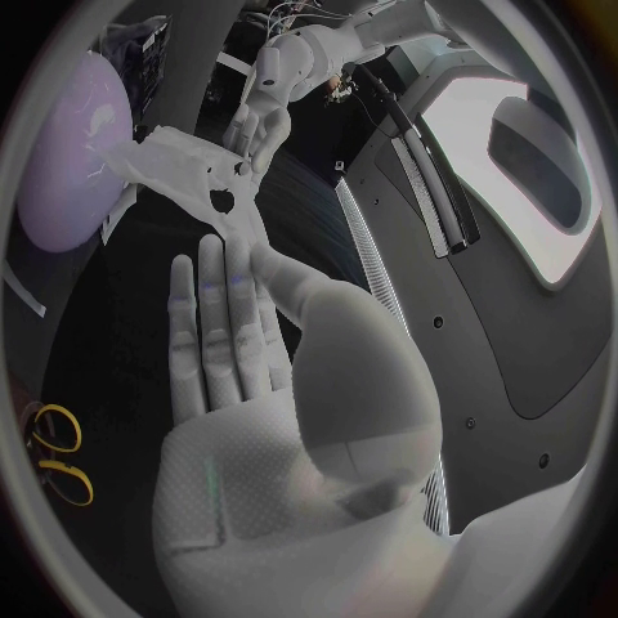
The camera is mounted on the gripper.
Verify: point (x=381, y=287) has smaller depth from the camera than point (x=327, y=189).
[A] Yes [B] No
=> [A]
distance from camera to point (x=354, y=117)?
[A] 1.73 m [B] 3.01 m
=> [A]
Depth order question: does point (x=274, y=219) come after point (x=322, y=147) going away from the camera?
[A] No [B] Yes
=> [A]
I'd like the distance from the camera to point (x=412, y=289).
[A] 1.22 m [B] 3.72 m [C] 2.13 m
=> [A]
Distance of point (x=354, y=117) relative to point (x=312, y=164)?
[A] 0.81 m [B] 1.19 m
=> [A]
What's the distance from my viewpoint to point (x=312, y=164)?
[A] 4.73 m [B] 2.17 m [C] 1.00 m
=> [B]
